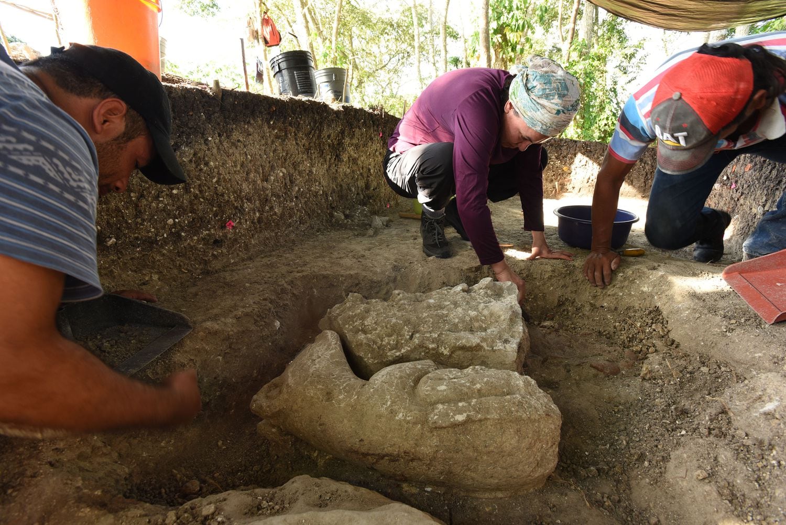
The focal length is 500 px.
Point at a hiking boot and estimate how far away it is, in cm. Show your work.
Pixel: (712, 243)
Edges: (701, 261), (728, 214)
Span in the image = sqrt((728 - 701)^2 + (261 - 214)^2) = 54 px
Physical span: about 19.1 cm
Distance = focal length * physical span / span in the image = 500 * 19.1 / 54 = 176.9 cm
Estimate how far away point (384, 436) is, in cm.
90.9
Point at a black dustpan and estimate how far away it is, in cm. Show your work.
Pixel: (122, 331)
Edges: (57, 321), (183, 337)
Span in the image = sqrt((183 - 57)^2 + (337 - 321)^2) = 127 px
Physical span: about 27.7 cm
Distance = focal length * physical span / span in the image = 500 * 27.7 / 127 = 109.1 cm
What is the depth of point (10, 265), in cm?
58.1
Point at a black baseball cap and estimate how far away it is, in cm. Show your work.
Pixel: (137, 98)
Edges: (94, 46), (184, 182)
Span in the image = sqrt((184 - 94)^2 + (182 - 46)^2) = 163 px
Physical span: about 27.7 cm
Distance = focal length * physical span / span in the image = 500 * 27.7 / 163 = 85.0 cm
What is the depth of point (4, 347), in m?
0.576
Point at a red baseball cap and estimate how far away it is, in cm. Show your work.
Pixel: (697, 108)
Edges: (661, 169), (729, 57)
Span in the image = sqrt((729 - 661)^2 + (169 - 57)^2) = 131 px
Physical span: about 29.5 cm
Distance = focal length * physical span / span in the image = 500 * 29.5 / 131 = 112.6 cm
